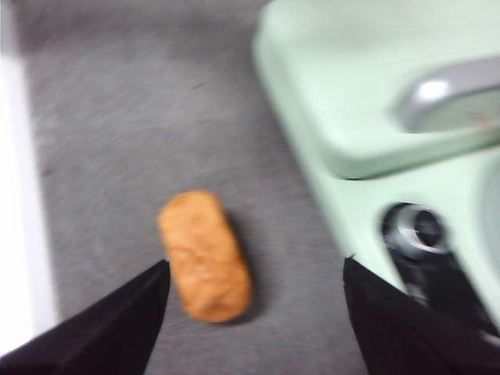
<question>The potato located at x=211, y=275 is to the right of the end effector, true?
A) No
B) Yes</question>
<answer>A) No</answer>
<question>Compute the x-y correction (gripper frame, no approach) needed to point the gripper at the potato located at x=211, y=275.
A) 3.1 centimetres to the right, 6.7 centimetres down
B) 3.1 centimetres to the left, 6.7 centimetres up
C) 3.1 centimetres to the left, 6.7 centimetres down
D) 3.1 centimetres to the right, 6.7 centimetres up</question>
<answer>C) 3.1 centimetres to the left, 6.7 centimetres down</answer>
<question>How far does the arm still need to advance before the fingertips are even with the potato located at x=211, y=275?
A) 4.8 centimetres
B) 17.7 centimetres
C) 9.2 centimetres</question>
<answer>C) 9.2 centimetres</answer>
